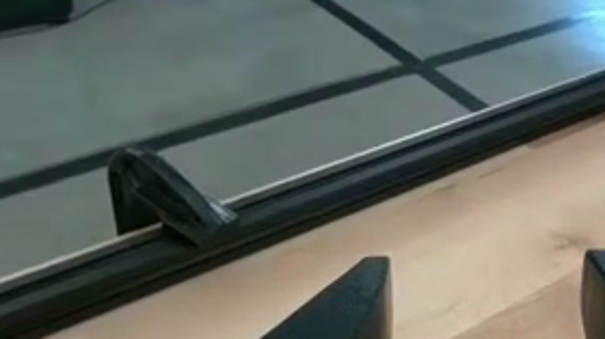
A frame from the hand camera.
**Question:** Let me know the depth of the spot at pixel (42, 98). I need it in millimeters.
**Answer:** 2139 millimetres

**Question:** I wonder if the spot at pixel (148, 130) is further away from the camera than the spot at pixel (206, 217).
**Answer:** Yes

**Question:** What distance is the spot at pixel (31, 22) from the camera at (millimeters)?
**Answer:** 2501 millimetres

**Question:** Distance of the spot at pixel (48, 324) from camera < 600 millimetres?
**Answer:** Yes

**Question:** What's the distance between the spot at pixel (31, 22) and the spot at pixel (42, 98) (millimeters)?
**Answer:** 488 millimetres

